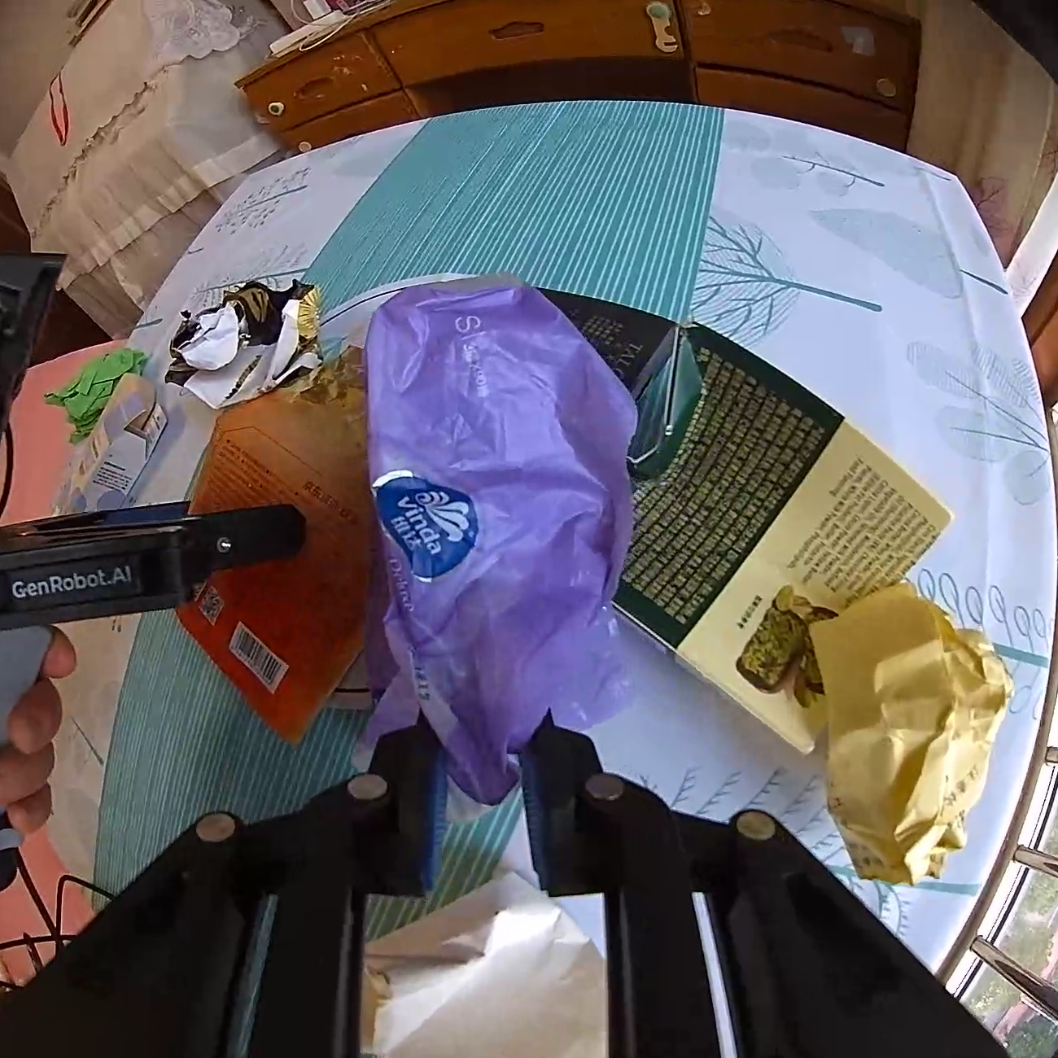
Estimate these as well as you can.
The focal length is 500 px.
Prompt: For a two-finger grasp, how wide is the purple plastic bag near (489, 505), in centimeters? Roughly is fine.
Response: about 6cm

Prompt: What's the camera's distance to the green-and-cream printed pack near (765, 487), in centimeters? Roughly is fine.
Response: about 12cm

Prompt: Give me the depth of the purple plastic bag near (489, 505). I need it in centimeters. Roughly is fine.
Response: about 10cm

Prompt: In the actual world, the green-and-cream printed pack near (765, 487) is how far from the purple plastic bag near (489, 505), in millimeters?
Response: about 77mm

